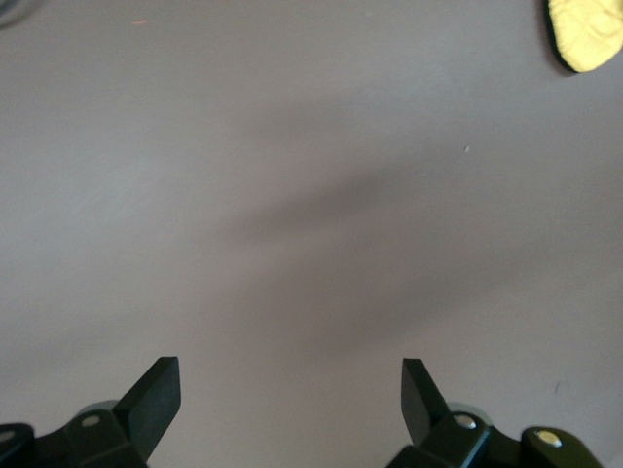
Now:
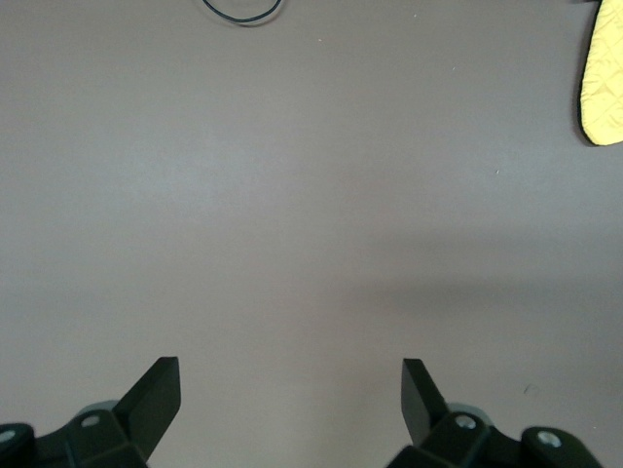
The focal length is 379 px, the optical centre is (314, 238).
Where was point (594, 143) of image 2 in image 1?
[577, 71]
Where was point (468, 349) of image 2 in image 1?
[486, 377]
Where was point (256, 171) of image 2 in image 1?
[122, 270]
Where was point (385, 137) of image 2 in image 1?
[302, 152]
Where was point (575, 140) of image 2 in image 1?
[552, 74]
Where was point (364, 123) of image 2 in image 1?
[263, 141]
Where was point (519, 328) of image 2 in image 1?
[535, 329]
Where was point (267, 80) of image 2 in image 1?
[75, 120]
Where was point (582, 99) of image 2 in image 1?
[554, 13]
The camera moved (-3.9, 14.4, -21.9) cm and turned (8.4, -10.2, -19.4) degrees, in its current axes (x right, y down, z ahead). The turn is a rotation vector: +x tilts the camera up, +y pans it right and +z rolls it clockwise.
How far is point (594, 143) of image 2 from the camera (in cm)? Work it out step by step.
Same point in image 1: (577, 71)
Lens distortion: small
Without the rotation = (577, 71) rotated by (-8.4, 10.2, 19.4) degrees = (717, 230)
Shift in x = 717 - 594 = 123 px
Pixels from centre = 717 - 314 = 403 px
Depth = (focal length · move right - pixels from centre · move ahead) / shift = (379 · (-3.9) - 403 · (-21.9)) / 123 = (-1478.1 - (-8825.7)) / 123 = 7347.6 / 123 = 59.7 cm
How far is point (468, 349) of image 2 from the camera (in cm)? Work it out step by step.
Same point in image 1: (486, 377)
Lens distortion: small
Without the rotation = (486, 377) rotated by (-8.4, 10.2, 19.4) degrees = (514, 534)
Shift in y = 534 - 349 = 185 px
Pixels from centre = 534 - 238 = 296 px
Depth = (focal length · move down - pixels from centre · move ahead) / shift = (379 · 14.4 - 296 · (-21.9)) / 185 = (5457.6 - (-6482.4)) / 185 = 11940 / 185 = 64.5 cm
